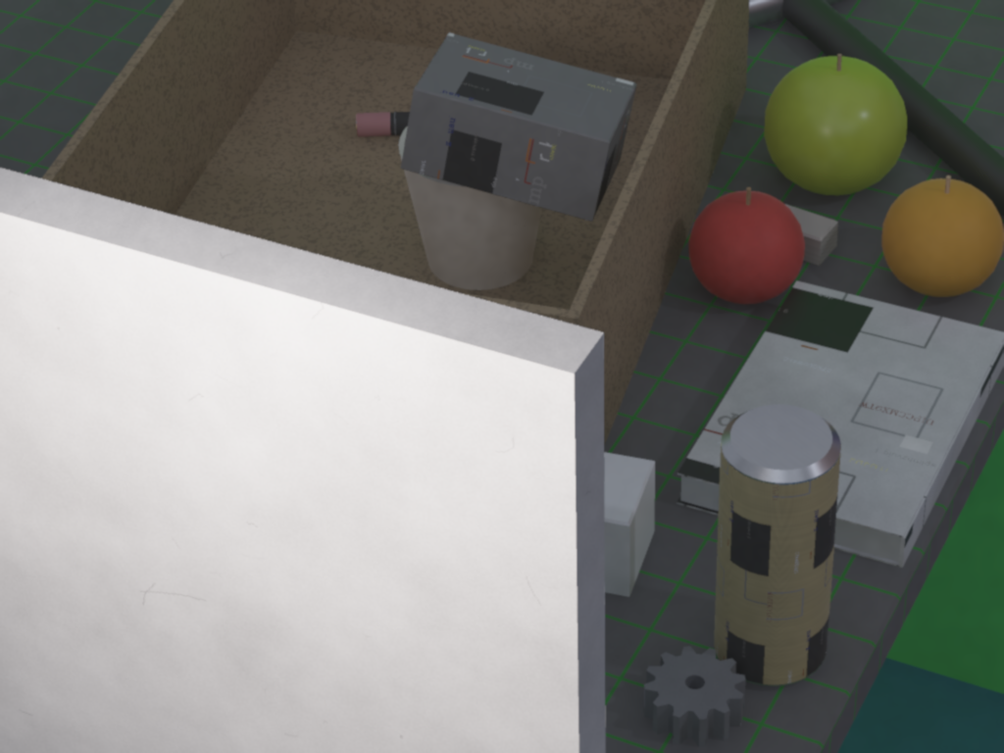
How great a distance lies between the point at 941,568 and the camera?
2135mm

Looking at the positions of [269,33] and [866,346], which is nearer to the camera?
[866,346]

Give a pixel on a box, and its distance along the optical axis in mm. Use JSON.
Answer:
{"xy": [518, 125], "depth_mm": 1345}

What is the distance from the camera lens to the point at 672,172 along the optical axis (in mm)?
1416

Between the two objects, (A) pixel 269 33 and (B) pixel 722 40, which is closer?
(B) pixel 722 40

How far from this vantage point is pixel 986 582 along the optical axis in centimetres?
212.3

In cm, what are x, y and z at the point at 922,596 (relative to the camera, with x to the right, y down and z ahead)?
(35.0, 18.3, 216.4)

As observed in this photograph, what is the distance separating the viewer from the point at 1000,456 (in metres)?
2.037

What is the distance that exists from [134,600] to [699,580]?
1.510 ft

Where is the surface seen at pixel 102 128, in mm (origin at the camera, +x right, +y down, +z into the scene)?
(-215, -133, 1397)

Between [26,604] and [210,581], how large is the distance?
0.089 metres

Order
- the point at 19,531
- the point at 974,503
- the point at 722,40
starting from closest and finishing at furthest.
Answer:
the point at 19,531 < the point at 722,40 < the point at 974,503

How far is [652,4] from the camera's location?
1.587 m

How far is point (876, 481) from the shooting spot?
1.293m

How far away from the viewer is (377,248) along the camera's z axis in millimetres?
1488

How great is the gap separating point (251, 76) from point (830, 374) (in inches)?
17.70

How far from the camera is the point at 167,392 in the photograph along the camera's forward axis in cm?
79.7

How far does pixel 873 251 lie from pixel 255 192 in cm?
36.3
